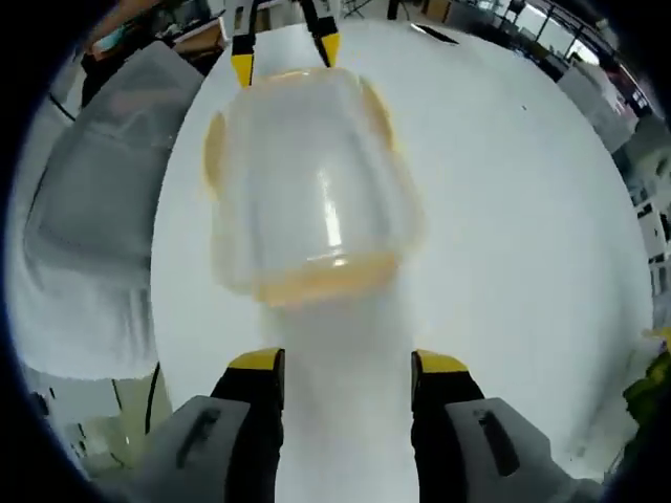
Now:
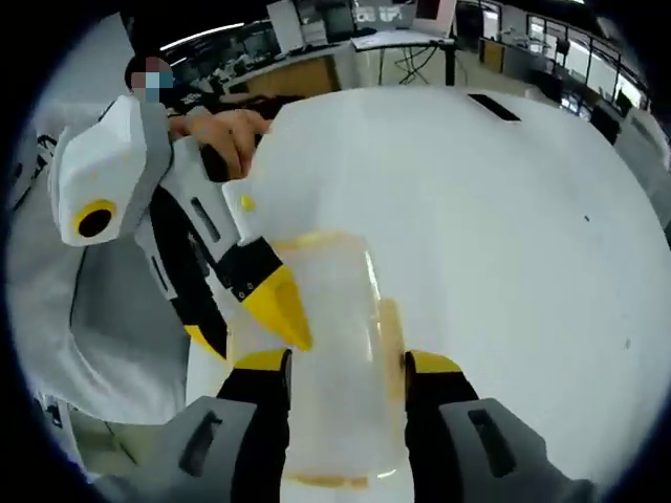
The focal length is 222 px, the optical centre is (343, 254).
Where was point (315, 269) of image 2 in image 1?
[283, 125]
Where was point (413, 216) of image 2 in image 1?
[365, 85]
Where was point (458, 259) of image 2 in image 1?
[411, 108]
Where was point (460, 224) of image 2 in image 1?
[407, 90]
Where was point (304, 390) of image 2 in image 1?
[292, 224]
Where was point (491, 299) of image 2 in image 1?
[448, 134]
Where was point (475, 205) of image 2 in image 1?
[418, 82]
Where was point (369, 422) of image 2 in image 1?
[373, 240]
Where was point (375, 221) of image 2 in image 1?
[333, 90]
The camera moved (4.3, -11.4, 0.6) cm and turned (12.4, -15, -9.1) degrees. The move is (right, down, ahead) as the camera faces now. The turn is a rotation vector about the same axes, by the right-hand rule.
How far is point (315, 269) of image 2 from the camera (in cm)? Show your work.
Same point in image 1: (283, 125)
Lens distortion: too large to triangulate
Estimated depth ≈ 23.7 cm
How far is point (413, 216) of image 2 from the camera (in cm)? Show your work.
Same point in image 1: (365, 85)
Lens distortion: too large to triangulate
Estimated depth ≈ 24.5 cm
